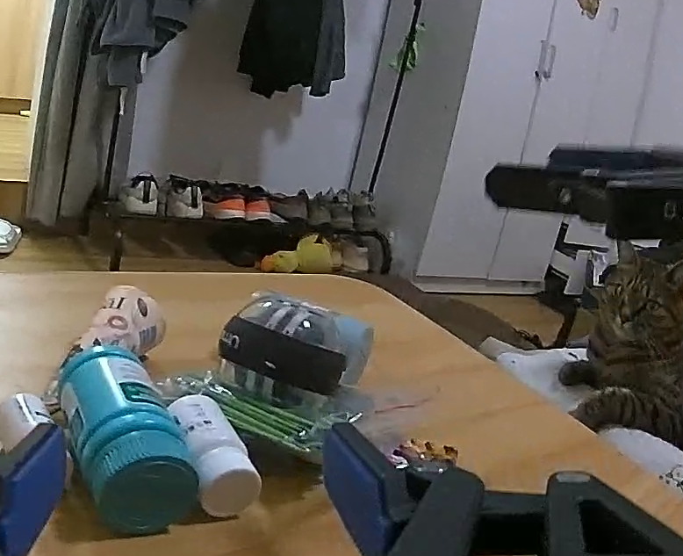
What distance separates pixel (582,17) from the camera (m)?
2.34

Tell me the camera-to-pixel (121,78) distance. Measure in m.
1.69

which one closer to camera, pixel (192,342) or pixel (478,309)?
pixel (192,342)

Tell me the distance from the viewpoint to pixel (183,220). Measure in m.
2.01

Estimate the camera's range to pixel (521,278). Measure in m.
2.67

